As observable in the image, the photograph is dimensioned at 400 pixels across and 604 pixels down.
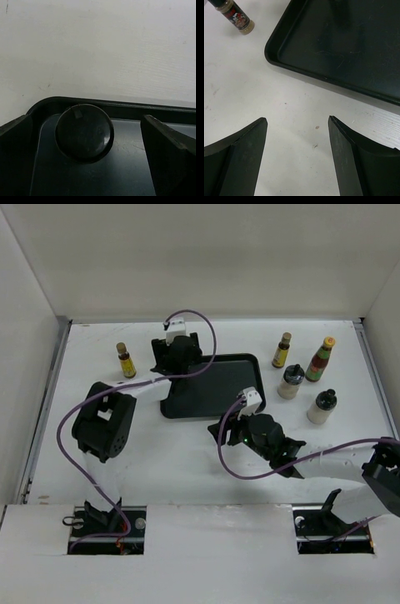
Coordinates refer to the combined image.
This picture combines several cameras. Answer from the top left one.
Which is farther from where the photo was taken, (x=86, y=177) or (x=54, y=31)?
(x=54, y=31)

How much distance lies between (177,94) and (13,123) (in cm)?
21.2

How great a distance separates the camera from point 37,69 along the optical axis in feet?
0.860

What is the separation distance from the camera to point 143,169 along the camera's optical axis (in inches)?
9.35

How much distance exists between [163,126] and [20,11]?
264mm

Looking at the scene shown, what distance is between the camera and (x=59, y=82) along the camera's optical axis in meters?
0.259

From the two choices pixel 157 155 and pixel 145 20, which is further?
pixel 145 20

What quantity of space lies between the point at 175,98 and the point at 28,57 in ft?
0.652

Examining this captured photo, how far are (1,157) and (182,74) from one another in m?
0.246

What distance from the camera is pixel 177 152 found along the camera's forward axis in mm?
87

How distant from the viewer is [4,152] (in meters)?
0.104

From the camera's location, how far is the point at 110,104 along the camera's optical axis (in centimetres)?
23.1

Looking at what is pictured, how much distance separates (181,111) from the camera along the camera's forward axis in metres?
0.236

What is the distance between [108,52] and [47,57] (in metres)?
0.081

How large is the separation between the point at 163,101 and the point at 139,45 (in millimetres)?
83

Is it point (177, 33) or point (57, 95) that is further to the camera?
point (177, 33)

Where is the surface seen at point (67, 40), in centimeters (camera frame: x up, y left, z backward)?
(7.9, 4.1, -27.8)

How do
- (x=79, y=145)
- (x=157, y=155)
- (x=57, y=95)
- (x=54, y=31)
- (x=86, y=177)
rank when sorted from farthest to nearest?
(x=54, y=31) → (x=57, y=95) → (x=86, y=177) → (x=79, y=145) → (x=157, y=155)

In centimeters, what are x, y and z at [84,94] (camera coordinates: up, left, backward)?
(0.4, 1.7, -25.7)

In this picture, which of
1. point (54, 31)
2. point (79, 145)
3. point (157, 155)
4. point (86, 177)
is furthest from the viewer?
point (54, 31)

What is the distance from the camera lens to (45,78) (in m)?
0.259

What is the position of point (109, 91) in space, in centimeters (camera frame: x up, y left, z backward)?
(0.8, -1.4, -26.1)

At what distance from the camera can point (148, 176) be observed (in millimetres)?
236
